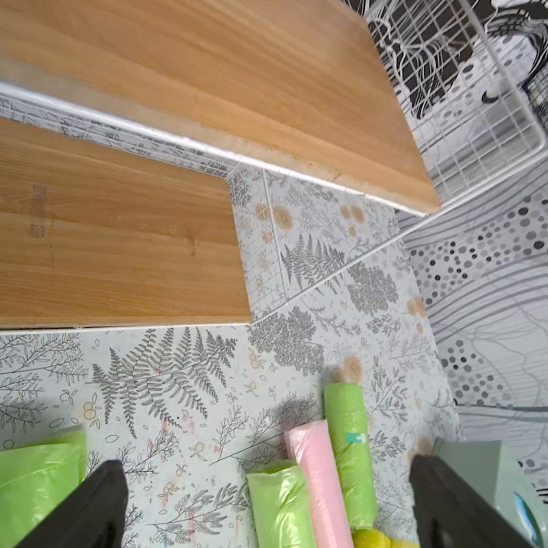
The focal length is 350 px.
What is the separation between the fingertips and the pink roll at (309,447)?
312 millimetres.
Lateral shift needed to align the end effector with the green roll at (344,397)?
98 millimetres right.
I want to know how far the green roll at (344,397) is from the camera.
439 millimetres.
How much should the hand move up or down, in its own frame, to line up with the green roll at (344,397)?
240 millimetres down.
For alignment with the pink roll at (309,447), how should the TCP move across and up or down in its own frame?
47 millimetres right and 239 millimetres down.
